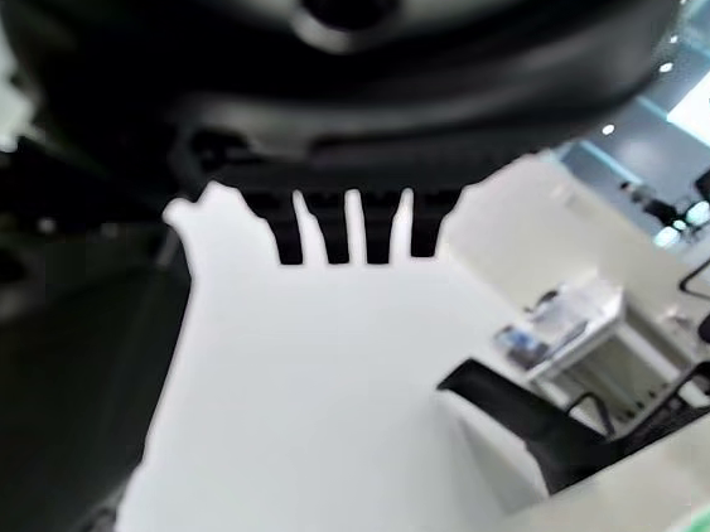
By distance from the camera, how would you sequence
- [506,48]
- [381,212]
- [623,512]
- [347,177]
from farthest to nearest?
[623,512]
[381,212]
[347,177]
[506,48]

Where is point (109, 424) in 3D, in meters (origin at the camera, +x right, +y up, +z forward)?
(-0.047, -0.030, 0.073)

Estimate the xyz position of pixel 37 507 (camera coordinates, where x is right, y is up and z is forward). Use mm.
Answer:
(-56, -42, 67)

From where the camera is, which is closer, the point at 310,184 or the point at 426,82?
the point at 426,82

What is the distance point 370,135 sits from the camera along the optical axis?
0.193 feet

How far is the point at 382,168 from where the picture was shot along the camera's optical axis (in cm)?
6.7

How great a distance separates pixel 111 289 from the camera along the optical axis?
0.07 metres

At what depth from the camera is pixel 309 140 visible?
0.06 metres

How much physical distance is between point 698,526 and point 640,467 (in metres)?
0.12

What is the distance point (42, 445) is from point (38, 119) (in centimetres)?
5.3

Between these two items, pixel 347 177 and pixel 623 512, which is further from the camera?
pixel 623 512

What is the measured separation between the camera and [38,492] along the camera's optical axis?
0.07 meters

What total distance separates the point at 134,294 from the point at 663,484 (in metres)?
0.39

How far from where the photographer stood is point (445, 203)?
0.10m

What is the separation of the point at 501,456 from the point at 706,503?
0.98m

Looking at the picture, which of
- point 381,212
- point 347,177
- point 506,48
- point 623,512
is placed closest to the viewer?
point 506,48

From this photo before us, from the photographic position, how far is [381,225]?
10.7 cm

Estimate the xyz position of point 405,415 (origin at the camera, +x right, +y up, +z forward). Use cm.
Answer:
(13.5, -40.2, 100.9)

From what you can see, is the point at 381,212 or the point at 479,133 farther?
the point at 381,212

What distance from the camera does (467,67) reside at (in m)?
0.05

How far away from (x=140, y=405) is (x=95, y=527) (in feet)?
0.10

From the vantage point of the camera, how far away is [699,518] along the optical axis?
225mm
